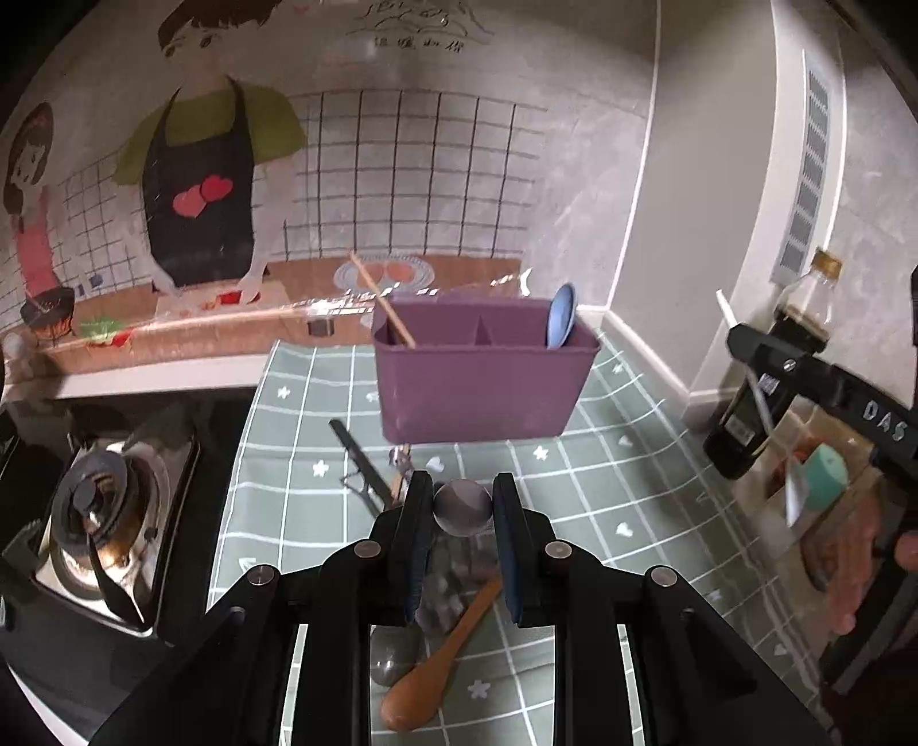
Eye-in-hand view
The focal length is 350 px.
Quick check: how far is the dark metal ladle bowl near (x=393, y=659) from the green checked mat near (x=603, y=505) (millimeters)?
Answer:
208
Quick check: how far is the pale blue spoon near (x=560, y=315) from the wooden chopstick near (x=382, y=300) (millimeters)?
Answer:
164
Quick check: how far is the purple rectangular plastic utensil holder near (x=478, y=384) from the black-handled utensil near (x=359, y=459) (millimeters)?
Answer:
121
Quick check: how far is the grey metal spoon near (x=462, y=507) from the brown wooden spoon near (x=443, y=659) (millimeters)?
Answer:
137
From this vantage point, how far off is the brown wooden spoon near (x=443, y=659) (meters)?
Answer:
0.167
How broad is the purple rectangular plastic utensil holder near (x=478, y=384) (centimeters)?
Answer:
17.6
